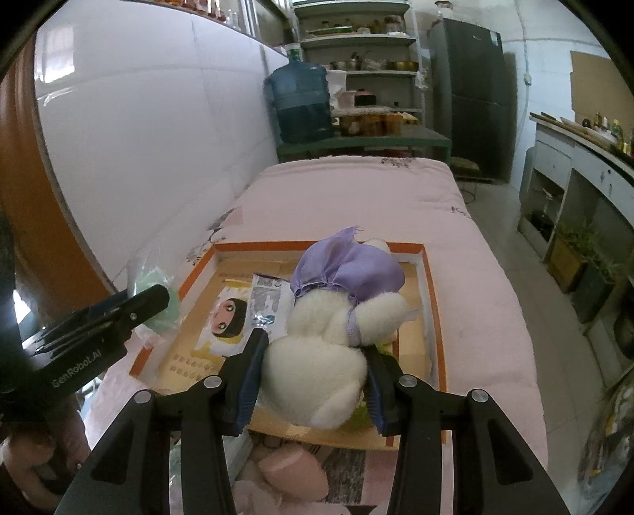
How far is the purple dress at (350,269) to the spot at (470,327) in cm? No need to be exact. Answer in a sentence.

Measured in 3D, the distance from the purple dress at (350,269) to the spot at (470,327) is 19 centimeters.

Along the viewing direction, how far away is the purple dress at (350,269) in cm? No need to be exact. Answer in a sentence.

The distance between the camera and the purple dress at (350,269) comes out to 11 centimeters.

Give an estimate of the distance between the spot at (400,374) and the spot at (437,117). Use cm. No need to be exact. Answer in a sentence.

The vector from the spot at (400,374) to the spot at (437,117) has a length of 236 centimeters.

I want to know how far the spot at (364,91) is from the camera. Use cm. No need to be exact. Answer in a sentence.

The camera sees the spot at (364,91) at a depth of 168 centimeters.

Tell me the distance from the viewpoint to the spot at (400,374). Use cm. No need to be exact. Answer in a sentence.

The camera is separated from the spot at (400,374) by 8 centimeters.

What's the distance from my viewpoint to the spot at (264,93) in cm? No need to be exact. Answer in a sentence.

The photo places the spot at (264,93) at a depth of 83 centimeters.

